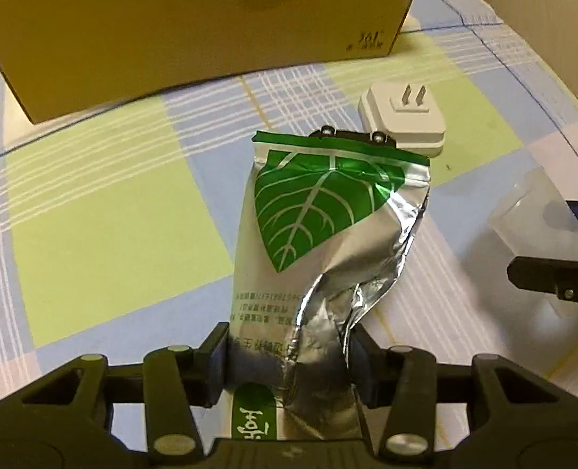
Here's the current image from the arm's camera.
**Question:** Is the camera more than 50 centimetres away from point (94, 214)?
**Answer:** nope

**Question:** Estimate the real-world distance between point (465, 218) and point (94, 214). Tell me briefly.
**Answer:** Taking depth into account, point (465, 218) and point (94, 214) are 27.7 centimetres apart.

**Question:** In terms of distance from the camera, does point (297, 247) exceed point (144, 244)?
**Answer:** nope

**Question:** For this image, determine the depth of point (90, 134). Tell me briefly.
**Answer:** The camera is separated from point (90, 134) by 28.4 centimetres.

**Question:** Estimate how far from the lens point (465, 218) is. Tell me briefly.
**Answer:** Measured from the camera, point (465, 218) is 28.9 centimetres away.

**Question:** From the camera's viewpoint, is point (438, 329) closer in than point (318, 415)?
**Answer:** nope

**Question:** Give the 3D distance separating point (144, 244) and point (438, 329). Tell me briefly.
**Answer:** From point (144, 244) to point (438, 329) it is 20.6 centimetres.

